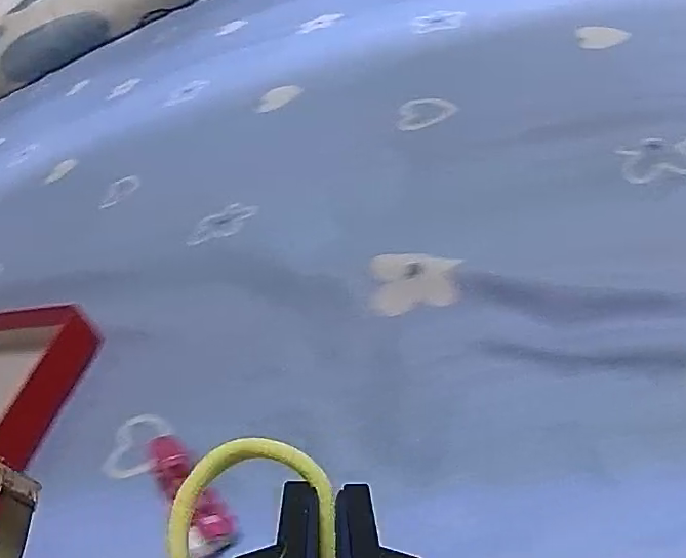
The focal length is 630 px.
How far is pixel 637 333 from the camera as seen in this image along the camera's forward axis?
218 millimetres

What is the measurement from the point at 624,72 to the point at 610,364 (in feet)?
0.726

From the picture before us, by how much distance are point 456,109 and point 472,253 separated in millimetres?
135

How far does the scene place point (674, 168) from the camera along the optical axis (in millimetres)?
273

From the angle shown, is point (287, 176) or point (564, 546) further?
point (287, 176)

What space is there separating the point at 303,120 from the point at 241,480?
0.919 feet

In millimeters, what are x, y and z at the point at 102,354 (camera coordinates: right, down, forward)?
(-135, 41, 334)

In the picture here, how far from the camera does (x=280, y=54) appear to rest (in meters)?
0.558

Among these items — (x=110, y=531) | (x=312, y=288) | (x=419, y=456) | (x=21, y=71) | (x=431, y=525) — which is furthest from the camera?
(x=21, y=71)

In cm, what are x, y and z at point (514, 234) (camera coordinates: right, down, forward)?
(7.8, -2.1, 28.0)

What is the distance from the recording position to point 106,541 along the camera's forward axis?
0.769 ft

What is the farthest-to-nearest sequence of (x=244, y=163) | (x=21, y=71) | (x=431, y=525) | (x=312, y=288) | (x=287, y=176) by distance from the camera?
(x=21, y=71), (x=244, y=163), (x=287, y=176), (x=312, y=288), (x=431, y=525)

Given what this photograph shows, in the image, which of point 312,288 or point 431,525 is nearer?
point 431,525

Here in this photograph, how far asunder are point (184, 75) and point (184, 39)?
14.3 centimetres

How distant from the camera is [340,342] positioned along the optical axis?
0.272m

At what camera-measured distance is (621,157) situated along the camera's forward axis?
0.293 metres

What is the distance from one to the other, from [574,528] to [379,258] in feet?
0.531

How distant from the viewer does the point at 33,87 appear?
92.3cm

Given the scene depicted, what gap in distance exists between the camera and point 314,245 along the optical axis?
329mm

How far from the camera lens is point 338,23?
0.569 meters

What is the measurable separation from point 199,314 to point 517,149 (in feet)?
0.625

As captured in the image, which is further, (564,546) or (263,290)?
(263,290)

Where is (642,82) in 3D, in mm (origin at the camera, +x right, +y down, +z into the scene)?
(178, -120, 333)
